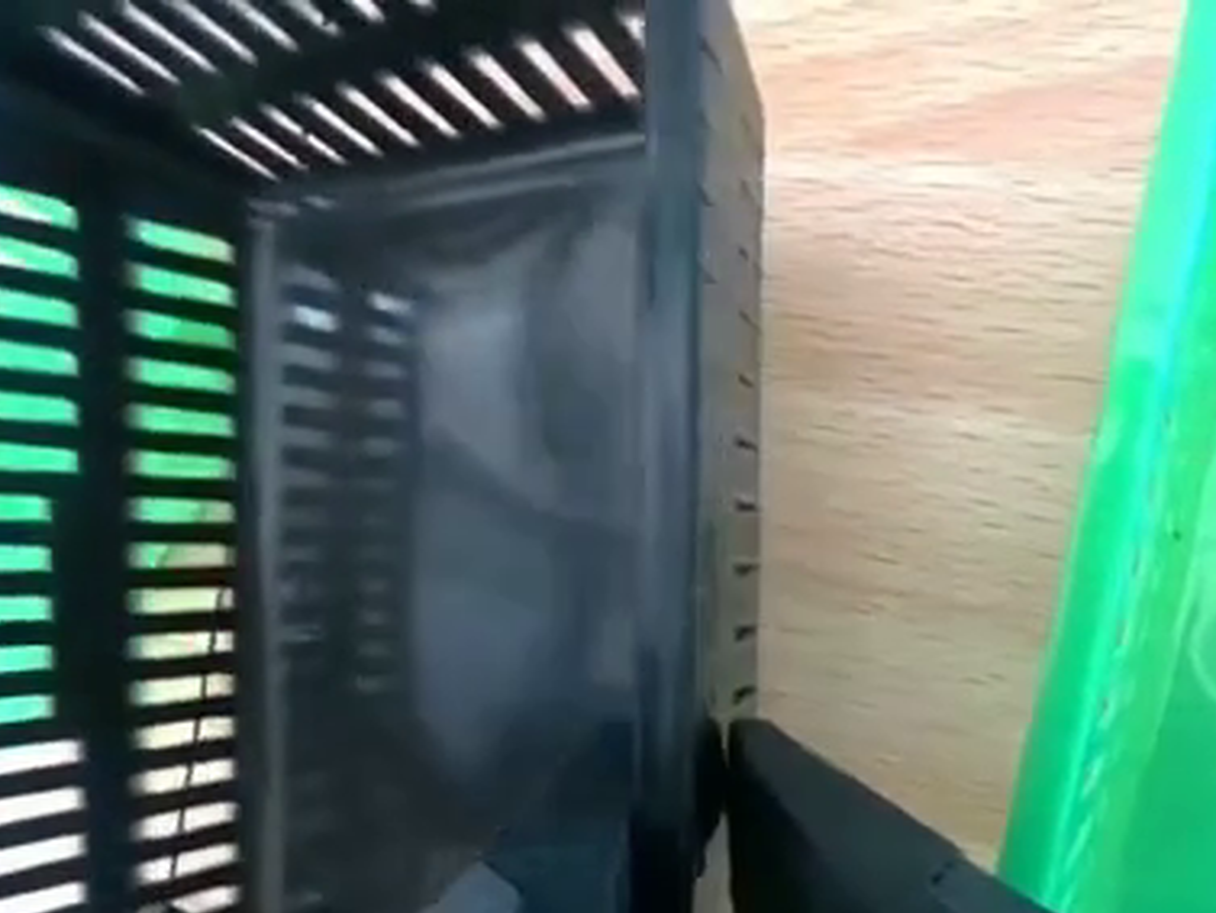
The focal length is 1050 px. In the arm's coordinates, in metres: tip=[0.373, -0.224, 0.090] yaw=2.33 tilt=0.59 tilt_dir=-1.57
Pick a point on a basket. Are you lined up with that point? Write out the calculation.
Basket: at (675, 582)
Spot straight below the gripper: (810, 718)
Error right in the image ≈ 0.004 m
Error up in the image ≈ 0.017 m
Image right, in the arm's axes = (cos(yaw), sin(yaw)) = (cos(2.33), sin(2.33)) = (-0.688, 0.725)
Image up, in the arm's axes = (-sin(yaw), cos(yaw)) = (-0.725, -0.688)
Move = error right · image right + error up · image up = 0.004 · (-0.688, 0.725) + 0.017 · (-0.725, -0.688) = (-0.015, -0.009) m
Target = tip + move = (0.373, -0.224) + (-0.015, -0.009) = (0.358, -0.233) m
Distance to move = √((-0.015)² + (-0.009)²) = 0.017 m
Lined up (within 0.02 m)? 0.017 < 0.02, so yes
